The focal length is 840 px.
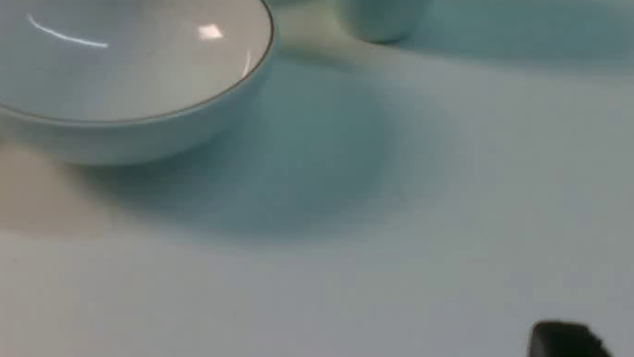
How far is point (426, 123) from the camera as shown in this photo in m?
0.359

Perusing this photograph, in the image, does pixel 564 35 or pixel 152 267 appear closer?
pixel 152 267

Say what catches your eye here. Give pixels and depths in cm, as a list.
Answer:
- bowl (107, 44): 38.5 cm

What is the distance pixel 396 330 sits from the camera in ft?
0.907

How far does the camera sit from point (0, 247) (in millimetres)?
298

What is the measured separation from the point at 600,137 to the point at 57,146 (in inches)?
8.66

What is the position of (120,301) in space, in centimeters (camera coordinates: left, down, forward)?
(6.5, 4.1, 28.2)

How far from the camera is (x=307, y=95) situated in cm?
37.1

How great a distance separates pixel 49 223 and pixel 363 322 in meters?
0.120

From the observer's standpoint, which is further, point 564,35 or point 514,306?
point 564,35

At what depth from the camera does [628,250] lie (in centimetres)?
30.7

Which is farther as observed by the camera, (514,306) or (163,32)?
(163,32)

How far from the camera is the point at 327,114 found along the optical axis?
14.23 inches

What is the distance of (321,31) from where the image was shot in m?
0.411

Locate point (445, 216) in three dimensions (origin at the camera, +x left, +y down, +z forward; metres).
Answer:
(-0.049, 0.014, 0.317)

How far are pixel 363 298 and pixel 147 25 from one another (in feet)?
0.565

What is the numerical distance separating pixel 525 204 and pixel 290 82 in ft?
0.393

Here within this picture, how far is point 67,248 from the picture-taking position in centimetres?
29.9
